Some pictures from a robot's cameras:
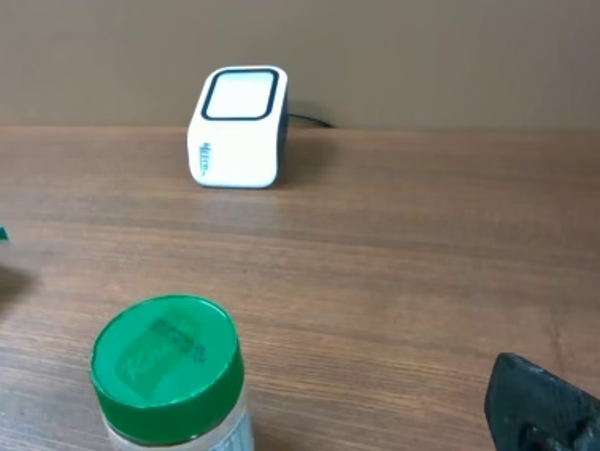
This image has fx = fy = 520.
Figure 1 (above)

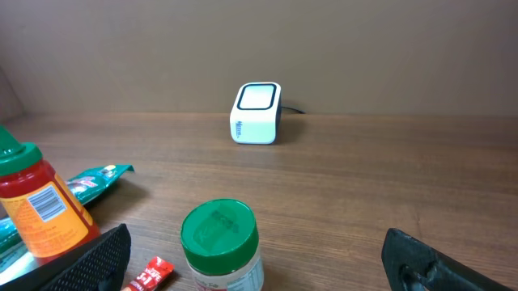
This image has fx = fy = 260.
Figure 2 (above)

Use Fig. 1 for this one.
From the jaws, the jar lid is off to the left as seen in the photo.
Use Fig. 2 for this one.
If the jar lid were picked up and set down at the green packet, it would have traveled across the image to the left.
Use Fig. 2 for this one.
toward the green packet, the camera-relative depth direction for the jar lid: farther
